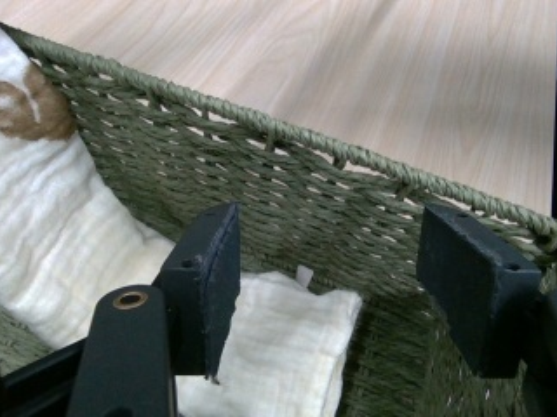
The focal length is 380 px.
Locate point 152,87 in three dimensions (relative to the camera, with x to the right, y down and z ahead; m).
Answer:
(-0.049, -0.047, 0.149)

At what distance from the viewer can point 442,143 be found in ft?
0.98

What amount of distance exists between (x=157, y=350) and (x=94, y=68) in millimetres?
136

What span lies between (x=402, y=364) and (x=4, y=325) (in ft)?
0.73

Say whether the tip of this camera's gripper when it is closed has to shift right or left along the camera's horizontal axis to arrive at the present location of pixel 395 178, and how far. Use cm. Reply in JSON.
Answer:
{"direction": "right", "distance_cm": 2.7}

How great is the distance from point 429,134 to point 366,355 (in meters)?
0.18

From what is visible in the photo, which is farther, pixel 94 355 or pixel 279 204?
pixel 279 204

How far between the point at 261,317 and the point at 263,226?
4.6 centimetres

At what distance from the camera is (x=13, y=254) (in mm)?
165

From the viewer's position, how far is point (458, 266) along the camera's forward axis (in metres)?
0.08

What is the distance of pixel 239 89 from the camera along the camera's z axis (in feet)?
1.04

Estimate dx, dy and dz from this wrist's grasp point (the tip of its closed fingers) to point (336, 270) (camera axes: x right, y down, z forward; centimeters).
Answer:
(1.6, 2.5, 8.8)

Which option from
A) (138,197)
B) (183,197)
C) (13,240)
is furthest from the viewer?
(138,197)

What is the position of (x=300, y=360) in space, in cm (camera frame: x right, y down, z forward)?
(1.1, 7.6, 18.9)

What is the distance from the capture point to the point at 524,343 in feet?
0.23

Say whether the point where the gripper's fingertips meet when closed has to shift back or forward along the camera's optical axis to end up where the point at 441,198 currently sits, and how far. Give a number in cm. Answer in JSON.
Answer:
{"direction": "forward", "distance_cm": 2.0}

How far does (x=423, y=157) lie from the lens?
0.29 m

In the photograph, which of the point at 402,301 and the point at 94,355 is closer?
the point at 94,355

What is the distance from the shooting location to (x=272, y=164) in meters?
0.15

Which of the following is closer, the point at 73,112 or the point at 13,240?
the point at 13,240

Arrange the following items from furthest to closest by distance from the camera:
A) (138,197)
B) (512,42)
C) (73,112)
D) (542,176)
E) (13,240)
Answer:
(512,42) > (542,176) > (138,197) > (73,112) > (13,240)

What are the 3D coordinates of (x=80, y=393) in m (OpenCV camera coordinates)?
(-0.025, 0.024, 0.049)

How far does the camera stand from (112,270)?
0.658 feet

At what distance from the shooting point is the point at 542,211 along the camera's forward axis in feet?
0.89

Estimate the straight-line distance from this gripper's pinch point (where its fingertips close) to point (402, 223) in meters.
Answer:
0.05

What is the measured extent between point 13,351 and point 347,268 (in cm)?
18.6

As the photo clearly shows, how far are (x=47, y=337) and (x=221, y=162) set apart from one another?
11.8 cm
